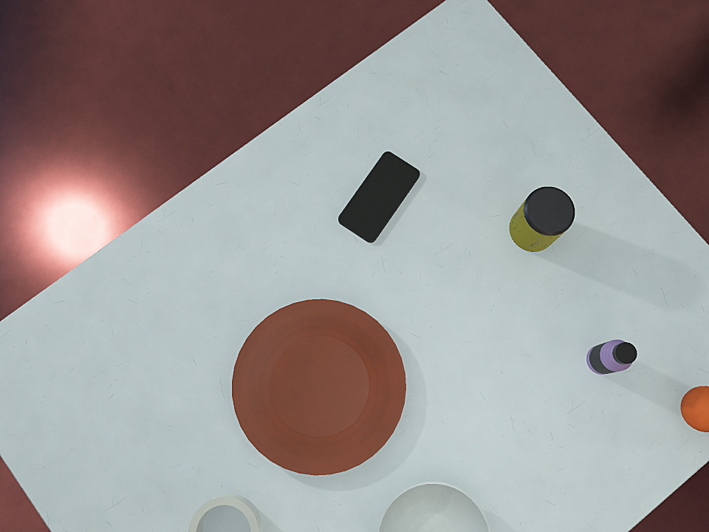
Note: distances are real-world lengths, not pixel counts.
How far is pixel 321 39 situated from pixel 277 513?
1.499m

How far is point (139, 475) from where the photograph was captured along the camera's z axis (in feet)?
3.635

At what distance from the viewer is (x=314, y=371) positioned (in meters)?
1.137

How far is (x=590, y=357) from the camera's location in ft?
3.700

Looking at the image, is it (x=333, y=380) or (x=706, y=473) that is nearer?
(x=333, y=380)

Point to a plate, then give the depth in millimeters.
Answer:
(318, 387), 1132 millimeters

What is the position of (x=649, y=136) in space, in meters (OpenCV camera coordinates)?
(0.838, -0.368, 2.139)

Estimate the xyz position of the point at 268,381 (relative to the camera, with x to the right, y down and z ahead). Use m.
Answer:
(-0.129, 0.174, 1.133)

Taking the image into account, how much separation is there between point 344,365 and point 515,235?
329 millimetres

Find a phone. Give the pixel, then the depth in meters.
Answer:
(379, 196), 1.191 meters

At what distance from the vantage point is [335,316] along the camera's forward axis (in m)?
1.145

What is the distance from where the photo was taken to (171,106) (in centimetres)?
214.9

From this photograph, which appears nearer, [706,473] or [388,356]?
[388,356]

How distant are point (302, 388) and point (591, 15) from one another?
162.0cm

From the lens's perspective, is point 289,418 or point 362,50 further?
point 362,50

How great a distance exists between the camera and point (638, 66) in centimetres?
218.4

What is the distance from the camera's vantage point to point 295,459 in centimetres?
109.8

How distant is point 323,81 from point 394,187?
1065mm

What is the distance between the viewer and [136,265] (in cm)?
117.4
